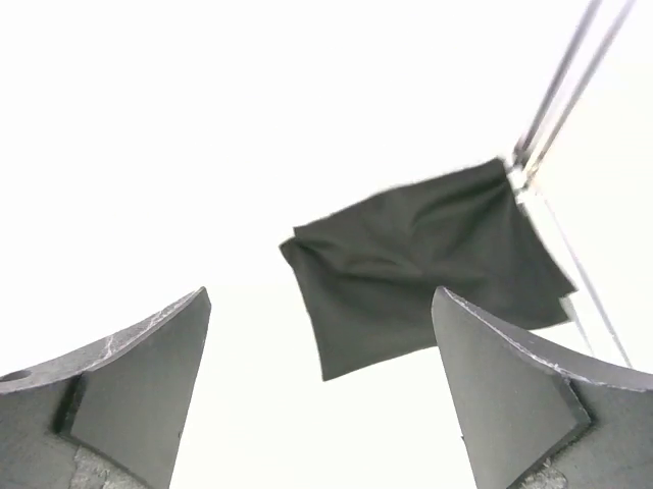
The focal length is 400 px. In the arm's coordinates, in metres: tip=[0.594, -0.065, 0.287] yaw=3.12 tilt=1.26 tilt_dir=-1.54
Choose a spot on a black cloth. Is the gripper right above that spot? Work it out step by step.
Black cloth: pixel (370, 264)
Spot straight below the gripper: (372, 367)
Error right in the image ≈ 0.005 m
Error up in the image ≈ 0.103 m
Image right, in the arm's axes = (cos(yaw), sin(yaw)) = (cos(3.12), sin(3.12)) = (-1.000, 0.022)
Image up, in the arm's axes = (-sin(yaw), cos(yaw)) = (-0.022, -1.000)
Move = error right × image right + error up × image up = 0.005 × (-1.000, 0.022) + 0.103 × (-0.022, -1.000) = (-0.007, -0.103) m
Goal = tip + move = (0.594, -0.065) + (-0.007, -0.103) = (0.587, -0.168) m
Distance to move = √((-0.007)² + (-0.103)²) = 0.103 m
Lined up (within 0.02 m)? 0.103 ≥ 0.02, so no
